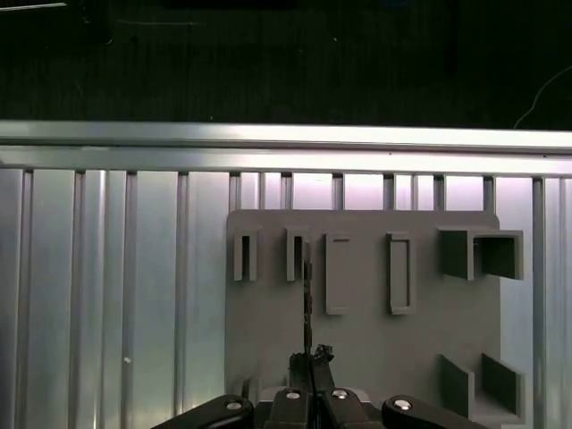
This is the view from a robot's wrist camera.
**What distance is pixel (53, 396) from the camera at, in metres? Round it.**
0.26

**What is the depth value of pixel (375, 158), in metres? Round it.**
0.27

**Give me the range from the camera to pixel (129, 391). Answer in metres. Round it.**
0.27

